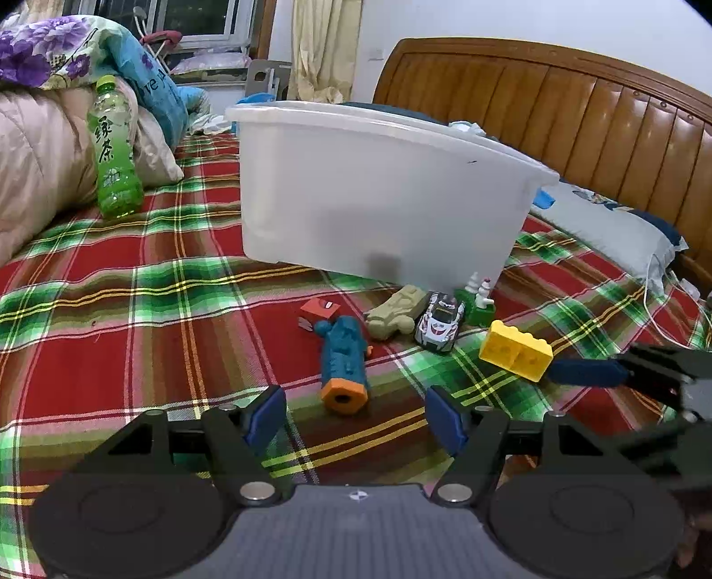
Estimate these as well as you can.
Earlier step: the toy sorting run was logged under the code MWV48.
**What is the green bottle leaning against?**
The bundled-up bedding

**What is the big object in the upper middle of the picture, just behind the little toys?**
It is a white plastic storage bin.

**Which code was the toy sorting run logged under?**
The toy sorting run was logged under the code MWV48.

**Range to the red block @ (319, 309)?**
8.1 in

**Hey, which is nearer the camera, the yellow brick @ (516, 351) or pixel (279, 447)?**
pixel (279, 447)

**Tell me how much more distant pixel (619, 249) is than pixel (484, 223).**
8.3 in

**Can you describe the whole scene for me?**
A dark gripper reaches over a bed covered with a red and green plaid cloth, where several small toys lie in front of a white plastic bin. Bundled bedding and a green bottle are on the left, and a brown padded headboard is on the right. A window and a pale curtain are in the background.

